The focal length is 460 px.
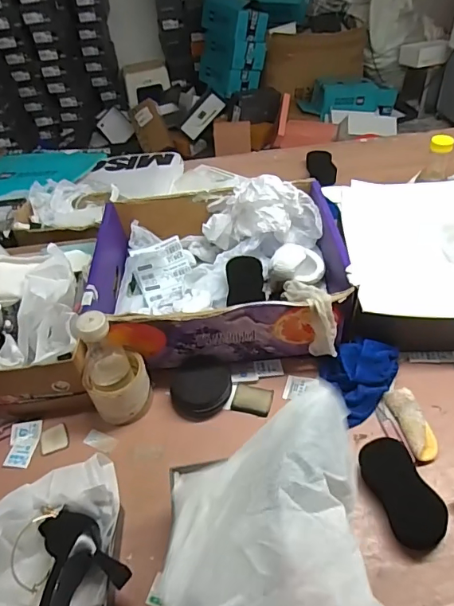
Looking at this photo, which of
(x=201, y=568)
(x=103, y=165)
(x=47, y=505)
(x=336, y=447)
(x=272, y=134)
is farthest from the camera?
(x=272, y=134)

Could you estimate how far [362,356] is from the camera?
68.7 centimetres

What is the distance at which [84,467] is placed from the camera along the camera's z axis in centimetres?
59.9

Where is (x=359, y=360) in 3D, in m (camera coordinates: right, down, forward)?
(0.199, 0.086, 0.685)

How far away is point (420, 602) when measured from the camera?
50.4 centimetres

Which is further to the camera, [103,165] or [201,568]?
[103,165]

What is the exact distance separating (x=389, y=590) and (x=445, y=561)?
0.077 metres

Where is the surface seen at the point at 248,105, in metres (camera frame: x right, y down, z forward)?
(0.117, -1.055, 2.457)

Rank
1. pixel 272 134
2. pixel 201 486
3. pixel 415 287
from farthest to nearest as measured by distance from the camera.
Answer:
pixel 272 134
pixel 415 287
pixel 201 486

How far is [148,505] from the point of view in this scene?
1.986 ft

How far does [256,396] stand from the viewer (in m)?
0.710

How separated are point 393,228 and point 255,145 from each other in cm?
186.1

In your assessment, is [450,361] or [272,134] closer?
[450,361]

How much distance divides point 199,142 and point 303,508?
2.548 meters

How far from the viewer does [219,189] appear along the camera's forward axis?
87.0 cm

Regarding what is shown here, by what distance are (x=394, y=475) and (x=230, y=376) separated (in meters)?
0.270

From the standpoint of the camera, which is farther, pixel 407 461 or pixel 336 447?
pixel 407 461

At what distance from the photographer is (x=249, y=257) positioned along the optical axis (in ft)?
2.565

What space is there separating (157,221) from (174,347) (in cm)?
31.4

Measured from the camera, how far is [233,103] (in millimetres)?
2470

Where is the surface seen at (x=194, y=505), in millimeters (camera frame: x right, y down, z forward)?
(-30, 186, 422)

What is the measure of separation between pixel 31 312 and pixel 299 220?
1.569ft

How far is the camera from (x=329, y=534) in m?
0.330
